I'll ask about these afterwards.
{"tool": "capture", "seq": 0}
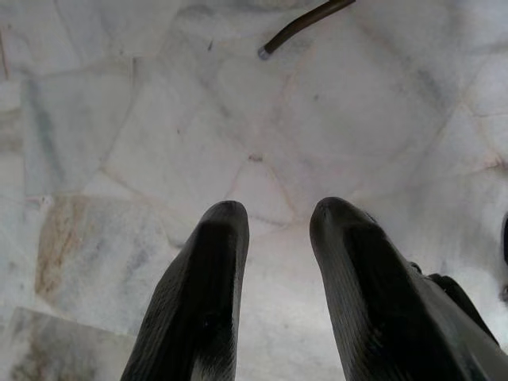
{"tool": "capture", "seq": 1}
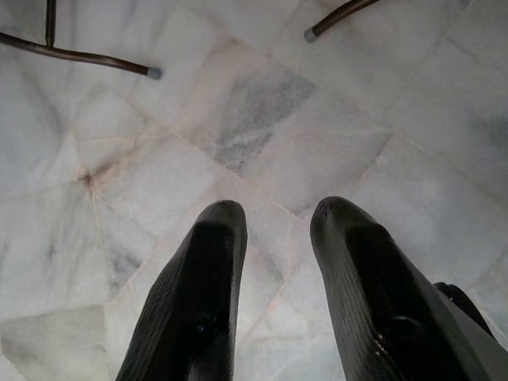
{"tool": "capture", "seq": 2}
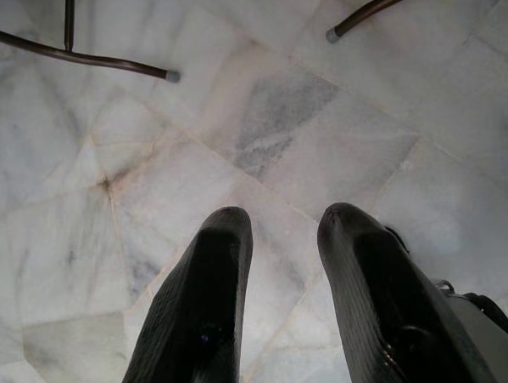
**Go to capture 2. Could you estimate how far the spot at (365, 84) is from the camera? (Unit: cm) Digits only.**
69.0

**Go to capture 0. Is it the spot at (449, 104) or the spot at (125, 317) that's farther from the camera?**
spot at (125, 317)

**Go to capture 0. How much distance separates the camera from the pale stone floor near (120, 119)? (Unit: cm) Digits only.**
81.9

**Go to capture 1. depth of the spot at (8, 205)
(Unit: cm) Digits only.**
93.0

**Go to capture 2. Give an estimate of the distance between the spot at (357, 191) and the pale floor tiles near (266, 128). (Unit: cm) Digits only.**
23.5

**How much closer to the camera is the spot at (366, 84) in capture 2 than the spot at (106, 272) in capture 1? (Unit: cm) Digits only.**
14.5

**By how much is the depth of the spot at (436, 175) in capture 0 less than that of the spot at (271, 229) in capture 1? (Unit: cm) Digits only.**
9.5

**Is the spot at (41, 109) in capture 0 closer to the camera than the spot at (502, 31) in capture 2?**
No.

